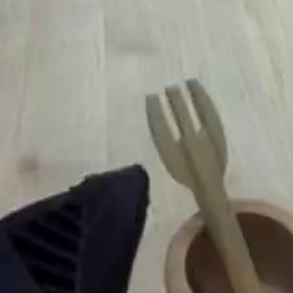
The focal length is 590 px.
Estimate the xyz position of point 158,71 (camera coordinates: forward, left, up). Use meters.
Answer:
(0.367, -0.008, 0.046)

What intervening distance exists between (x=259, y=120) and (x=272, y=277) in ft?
0.404

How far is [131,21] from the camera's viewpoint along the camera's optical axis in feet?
1.321

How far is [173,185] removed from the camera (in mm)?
309

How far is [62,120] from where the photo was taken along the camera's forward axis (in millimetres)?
346

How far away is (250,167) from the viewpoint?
0.312 metres

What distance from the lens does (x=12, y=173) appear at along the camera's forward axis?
32.3cm

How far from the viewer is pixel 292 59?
0.368 m

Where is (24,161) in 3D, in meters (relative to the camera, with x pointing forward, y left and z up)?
(0.329, 0.061, -0.007)

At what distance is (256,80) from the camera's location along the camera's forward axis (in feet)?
1.172

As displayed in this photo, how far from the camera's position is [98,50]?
15.17 inches

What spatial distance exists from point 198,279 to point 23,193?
118 mm

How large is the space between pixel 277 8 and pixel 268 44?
41mm

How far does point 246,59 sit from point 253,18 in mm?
43

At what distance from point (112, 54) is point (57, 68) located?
3.4 cm

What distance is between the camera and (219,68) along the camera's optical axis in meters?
0.366

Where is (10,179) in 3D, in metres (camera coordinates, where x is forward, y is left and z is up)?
(0.321, 0.067, -0.016)

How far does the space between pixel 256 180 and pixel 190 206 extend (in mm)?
38
